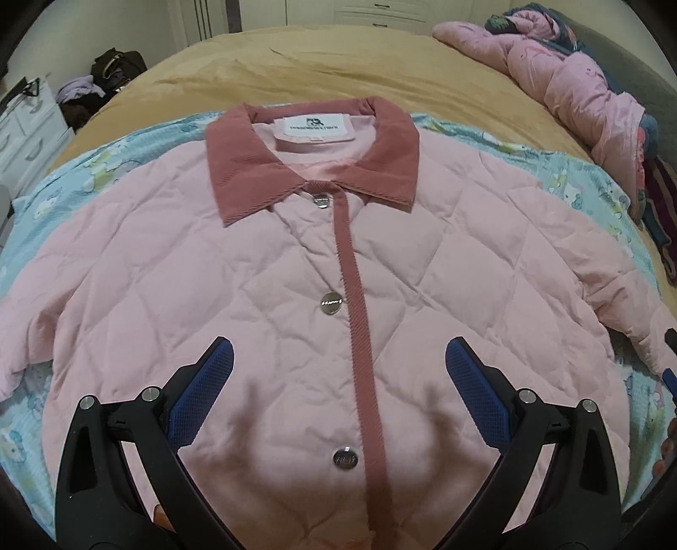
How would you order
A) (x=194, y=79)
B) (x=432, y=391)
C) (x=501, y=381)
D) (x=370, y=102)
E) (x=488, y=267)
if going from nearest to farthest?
(x=501, y=381) → (x=432, y=391) → (x=488, y=267) → (x=370, y=102) → (x=194, y=79)

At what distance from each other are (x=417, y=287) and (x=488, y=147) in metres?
0.283

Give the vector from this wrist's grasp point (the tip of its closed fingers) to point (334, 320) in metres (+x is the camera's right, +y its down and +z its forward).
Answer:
(-0.003, -0.002, 0.036)

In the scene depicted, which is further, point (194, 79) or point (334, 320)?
point (194, 79)

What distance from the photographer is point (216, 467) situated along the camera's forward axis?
4.24 inches

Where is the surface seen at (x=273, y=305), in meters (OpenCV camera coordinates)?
(-0.043, 0.024, 0.169)

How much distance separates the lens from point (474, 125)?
13.38 inches

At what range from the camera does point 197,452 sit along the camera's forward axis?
111mm

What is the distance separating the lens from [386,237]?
0.200 meters

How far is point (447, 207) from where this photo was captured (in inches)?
8.57

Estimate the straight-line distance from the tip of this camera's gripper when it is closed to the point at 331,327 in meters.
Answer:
0.034

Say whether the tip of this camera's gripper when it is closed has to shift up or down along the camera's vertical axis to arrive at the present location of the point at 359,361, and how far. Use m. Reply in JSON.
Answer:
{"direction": "down", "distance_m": 0.021}

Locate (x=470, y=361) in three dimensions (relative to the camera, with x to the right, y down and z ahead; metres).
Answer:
(0.051, 0.036, 0.088)

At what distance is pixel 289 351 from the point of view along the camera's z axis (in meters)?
0.154

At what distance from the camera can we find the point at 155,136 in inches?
11.56

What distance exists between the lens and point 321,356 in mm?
153

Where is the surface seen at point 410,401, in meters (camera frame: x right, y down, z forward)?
(0.043, 0.078, 0.137)

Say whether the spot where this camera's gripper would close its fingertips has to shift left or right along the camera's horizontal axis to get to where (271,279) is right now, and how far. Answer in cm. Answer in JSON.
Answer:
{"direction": "left", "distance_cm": 4.6}

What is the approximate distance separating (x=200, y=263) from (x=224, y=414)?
0.112m

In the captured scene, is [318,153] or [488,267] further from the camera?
[318,153]

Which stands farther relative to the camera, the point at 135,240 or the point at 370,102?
the point at 370,102

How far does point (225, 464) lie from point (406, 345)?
0.447 ft

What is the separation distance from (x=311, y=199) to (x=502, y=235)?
17.5 centimetres

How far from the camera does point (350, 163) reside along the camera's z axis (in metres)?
0.237

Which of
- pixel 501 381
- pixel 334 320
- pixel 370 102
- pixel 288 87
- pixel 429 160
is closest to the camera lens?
pixel 501 381

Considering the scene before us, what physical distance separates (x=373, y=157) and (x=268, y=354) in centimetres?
19.4

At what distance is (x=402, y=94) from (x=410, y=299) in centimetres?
39.5
